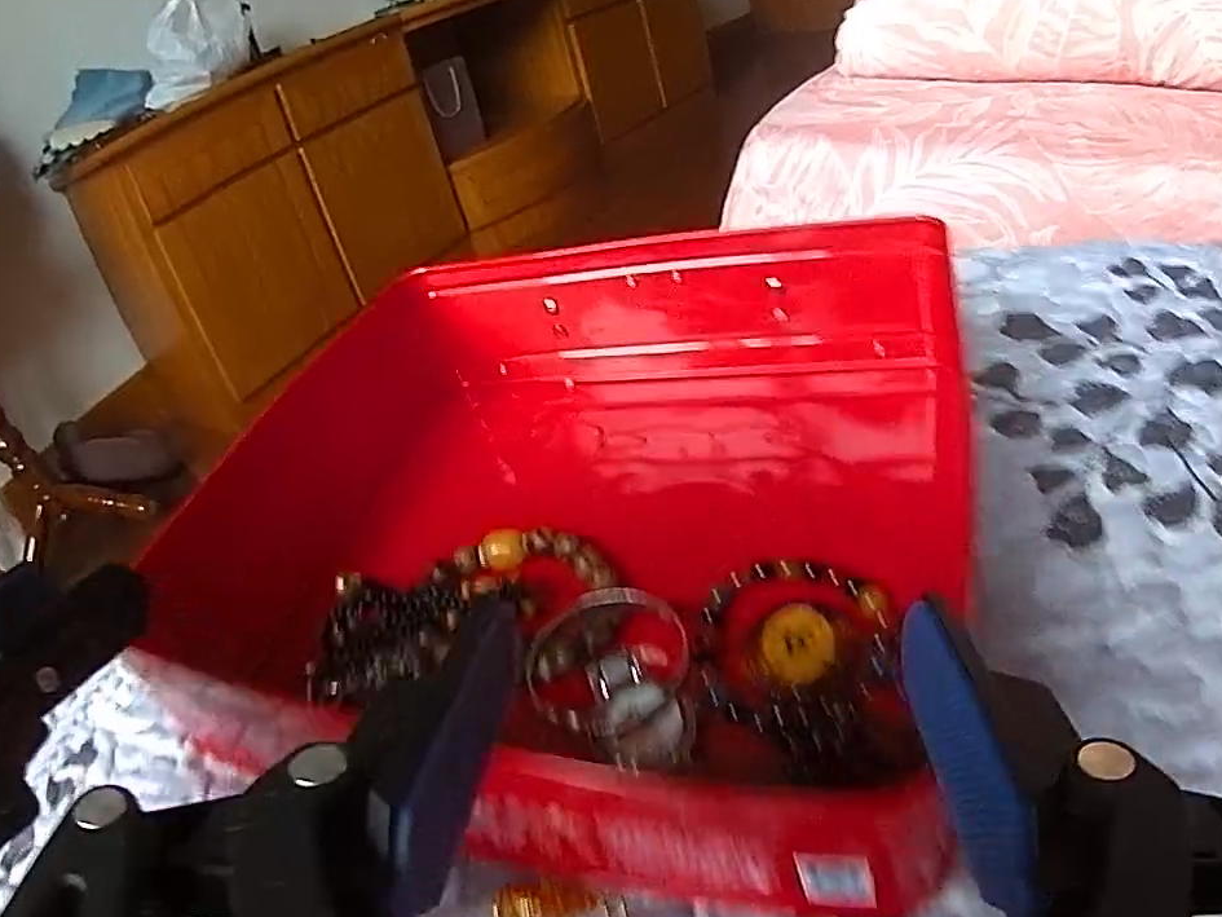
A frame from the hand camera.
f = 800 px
**To push the gold charm at 798,639 off the nearer of the photo's left and right edges, which side of it do I poke, right or left?**
Left

**Imagine arms parked at each side of the frame. Which arm, right or left, would need to stretch less to reach the gold charm at 798,639?**
Right

**If I add a logo on one half, which half keeps it off the plastic bag at 202,31, right or left?**
Right

